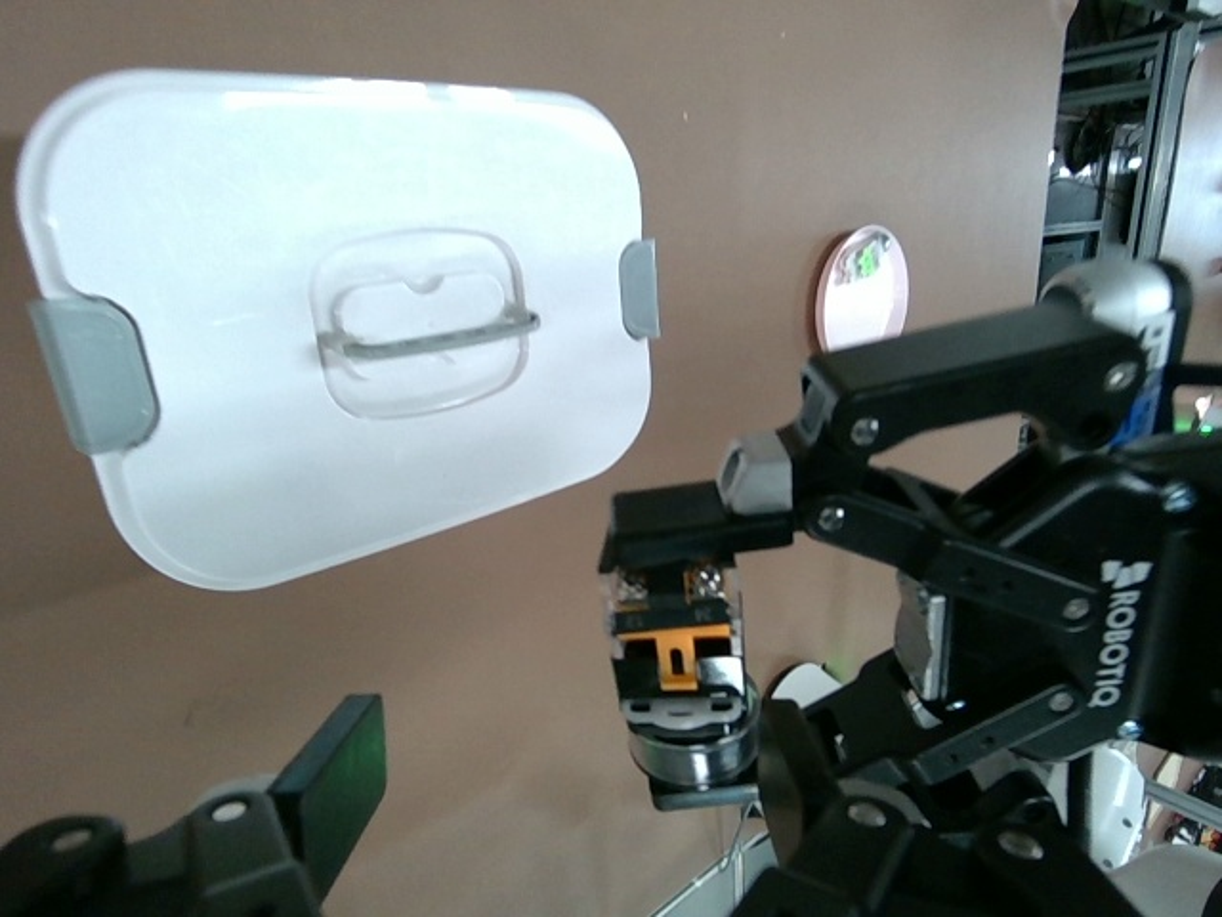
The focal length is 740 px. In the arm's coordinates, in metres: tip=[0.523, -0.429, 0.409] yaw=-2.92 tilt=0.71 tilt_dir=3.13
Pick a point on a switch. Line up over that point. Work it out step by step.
Switch: pixel (673, 660)
Where the gripper would land: (250, 505)
Gap right in the image ≈ 0.017 m
Gap up in the image ≈ 0.022 m (measured parallel to the ground, though from here the point appears below the landing spot)
Image right, in the arm's axes = (cos(yaw), sin(yaw)) = (cos(-2.92), sin(-2.92)) = (-0.976, -0.220)
Image up, in the arm's axes = (-sin(yaw), cos(yaw)) = (0.220, -0.976)
Move = gap right × image right + gap up × image up = 0.017 × (-0.976, -0.220) + 0.022 × (0.220, -0.976) = (-0.012, -0.025) m
Target = tip + move = (0.523, -0.429) + (-0.012, -0.025) = (0.511, -0.454) m
Length of the move = √((-0.012)² + (-0.025)²) = 0.028 m
Already lined up (within 0.02 m)? 0.028 ≥ 0.02, so no
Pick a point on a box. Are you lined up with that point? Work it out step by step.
Box: pixel (344, 318)
Where the gripper would land: (250, 505)
Gap right in the image ≈ 0.054 m
Gap up in the image ≈ 0.087 m
Image right, in the arm's axes = (cos(yaw), sin(yaw)) = (cos(-2.92), sin(-2.92)) = (-0.976, -0.220)
Image up, in the arm's axes = (-sin(yaw), cos(yaw)) = (0.220, -0.976)
Move = gap right × image right + gap up × image up = 0.054 × (-0.976, -0.220) + 0.087 × (0.220, -0.976) = (-0.034, -0.097) m
Target = tip + move = (0.523, -0.429) + (-0.034, -0.097) = (0.489, -0.526) m
Length of the move = √((-0.034)² + (-0.097)²) = 0.103 m
Lined up (within 0.02 m)? 0.103 ≥ 0.02, so no
